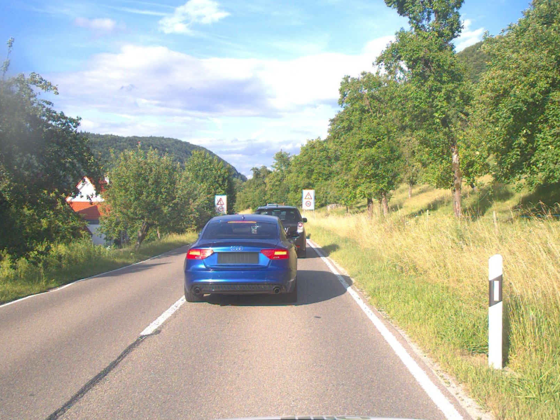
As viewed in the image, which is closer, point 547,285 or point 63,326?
point 547,285

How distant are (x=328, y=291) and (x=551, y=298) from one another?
15.7 feet

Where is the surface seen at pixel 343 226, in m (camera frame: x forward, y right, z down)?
(26.76, 3.02, 0.77)

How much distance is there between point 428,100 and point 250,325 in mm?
12625

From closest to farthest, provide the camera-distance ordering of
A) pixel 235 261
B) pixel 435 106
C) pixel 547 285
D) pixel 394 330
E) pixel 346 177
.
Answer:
pixel 547 285 < pixel 394 330 < pixel 235 261 < pixel 435 106 < pixel 346 177

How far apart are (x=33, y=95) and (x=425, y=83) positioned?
12.5m

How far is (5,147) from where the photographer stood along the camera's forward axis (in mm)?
17763

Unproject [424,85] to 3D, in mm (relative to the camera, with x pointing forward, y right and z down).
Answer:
(18675, 4814, -3953)

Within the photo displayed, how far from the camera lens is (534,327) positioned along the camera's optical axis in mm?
5702

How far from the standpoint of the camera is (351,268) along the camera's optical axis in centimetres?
1416

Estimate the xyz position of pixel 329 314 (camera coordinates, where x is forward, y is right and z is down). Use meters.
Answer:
(8.13, 0.72, 1.43)

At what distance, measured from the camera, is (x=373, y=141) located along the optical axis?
3252cm

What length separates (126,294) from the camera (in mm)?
10254

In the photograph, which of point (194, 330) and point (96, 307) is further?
point (96, 307)

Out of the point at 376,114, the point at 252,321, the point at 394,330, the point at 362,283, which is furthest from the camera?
the point at 376,114

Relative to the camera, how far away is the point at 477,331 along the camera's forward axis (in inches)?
243

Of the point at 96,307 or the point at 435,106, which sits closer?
the point at 96,307

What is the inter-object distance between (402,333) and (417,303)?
1106 mm

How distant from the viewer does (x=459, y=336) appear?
6205 mm

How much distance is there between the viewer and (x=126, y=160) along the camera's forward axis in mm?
36963

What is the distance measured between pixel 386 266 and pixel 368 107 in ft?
69.3

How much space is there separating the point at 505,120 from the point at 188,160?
187 feet

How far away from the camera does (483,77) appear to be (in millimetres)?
16107
